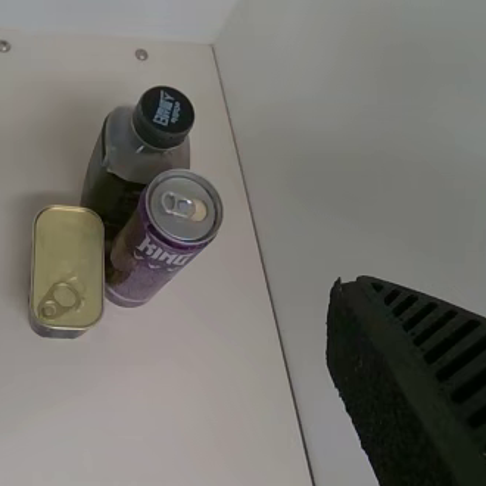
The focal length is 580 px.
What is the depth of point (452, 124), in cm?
35.9
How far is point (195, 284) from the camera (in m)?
0.54
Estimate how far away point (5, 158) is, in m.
0.52
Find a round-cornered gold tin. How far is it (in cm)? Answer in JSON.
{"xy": [67, 267], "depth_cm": 45.2}
